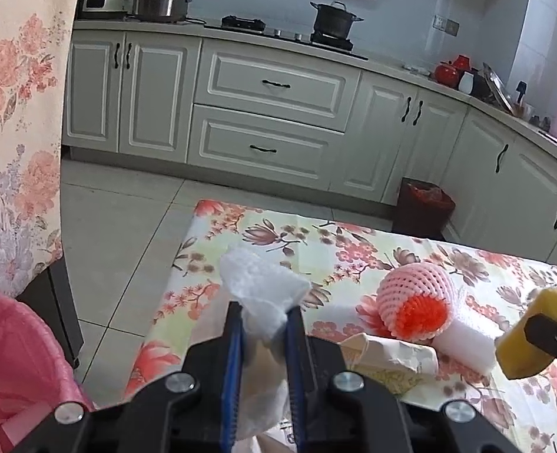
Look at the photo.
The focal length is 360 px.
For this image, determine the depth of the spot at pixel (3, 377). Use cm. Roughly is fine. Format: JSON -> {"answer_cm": 26}
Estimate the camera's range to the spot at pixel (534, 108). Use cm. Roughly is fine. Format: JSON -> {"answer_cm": 160}
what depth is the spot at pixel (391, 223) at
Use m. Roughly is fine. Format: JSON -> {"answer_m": 1.93}
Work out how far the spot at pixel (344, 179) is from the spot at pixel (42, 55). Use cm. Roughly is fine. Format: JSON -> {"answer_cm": 156}
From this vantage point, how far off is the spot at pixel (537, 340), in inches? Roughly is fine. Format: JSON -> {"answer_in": 7}
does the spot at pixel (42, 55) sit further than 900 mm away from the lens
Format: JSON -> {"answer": false}
